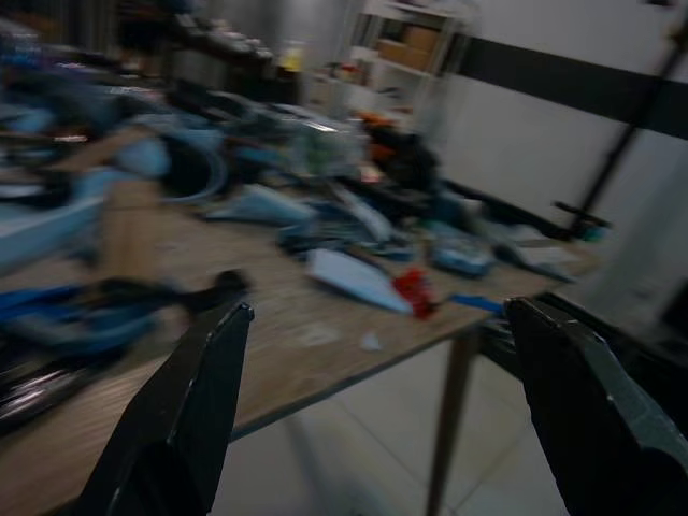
For this image, determine the depth of point (x=536, y=382).
Answer:
Looking through the camera, point (x=536, y=382) is about 9.3 cm away.
For this image, determine the depth of point (x=87, y=382).
Answer:
Looking through the camera, point (x=87, y=382) is about 20.2 cm away.
For this image, determine the depth of point (x=177, y=215).
Answer:
Looking through the camera, point (x=177, y=215) is about 39.4 cm away.
